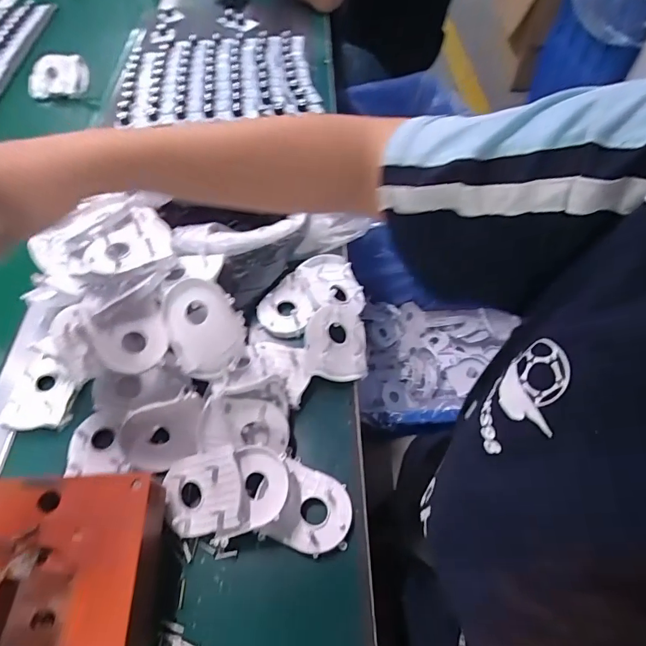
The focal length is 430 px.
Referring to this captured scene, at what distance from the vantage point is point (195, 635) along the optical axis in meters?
0.327

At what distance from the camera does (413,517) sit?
0.515 m

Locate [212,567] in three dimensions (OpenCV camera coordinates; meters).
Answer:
(-0.093, 0.205, 0.354)

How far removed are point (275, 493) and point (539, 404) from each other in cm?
22.4

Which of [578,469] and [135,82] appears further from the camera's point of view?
[135,82]

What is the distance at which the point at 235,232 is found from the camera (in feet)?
1.541

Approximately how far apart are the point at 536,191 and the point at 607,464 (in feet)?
0.489

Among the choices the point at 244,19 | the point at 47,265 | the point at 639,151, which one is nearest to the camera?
the point at 639,151

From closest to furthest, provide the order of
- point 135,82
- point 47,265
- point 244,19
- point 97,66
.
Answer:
point 47,265 → point 135,82 → point 244,19 → point 97,66

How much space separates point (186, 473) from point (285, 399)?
0.368ft

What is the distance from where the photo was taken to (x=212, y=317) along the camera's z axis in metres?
0.415

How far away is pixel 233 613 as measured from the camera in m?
0.341

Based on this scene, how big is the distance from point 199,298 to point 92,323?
0.101m

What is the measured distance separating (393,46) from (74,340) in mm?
1027

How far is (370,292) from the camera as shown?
0.932 m

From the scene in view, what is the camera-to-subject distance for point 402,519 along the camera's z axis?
0.515 metres

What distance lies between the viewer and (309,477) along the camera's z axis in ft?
1.262

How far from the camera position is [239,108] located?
2.379 feet

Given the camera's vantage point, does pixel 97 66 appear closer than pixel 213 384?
No

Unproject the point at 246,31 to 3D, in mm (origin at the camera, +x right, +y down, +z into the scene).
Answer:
(-155, -582, 880)

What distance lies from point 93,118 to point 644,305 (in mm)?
932

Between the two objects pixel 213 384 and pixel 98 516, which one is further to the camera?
pixel 213 384

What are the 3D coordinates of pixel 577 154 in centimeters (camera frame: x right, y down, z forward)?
(13.1, -8.6, 23.4)
